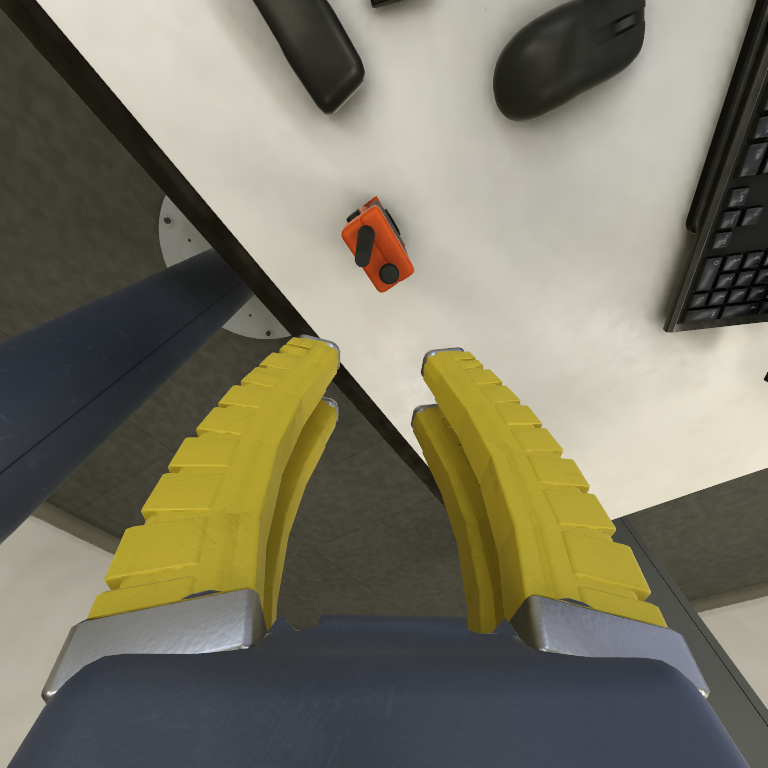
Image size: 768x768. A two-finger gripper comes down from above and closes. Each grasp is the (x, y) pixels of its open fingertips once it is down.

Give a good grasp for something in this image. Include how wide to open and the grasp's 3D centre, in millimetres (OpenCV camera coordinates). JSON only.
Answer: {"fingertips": [[335, 214], [402, 324]], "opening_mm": 77, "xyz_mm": [-7, -68, 200]}

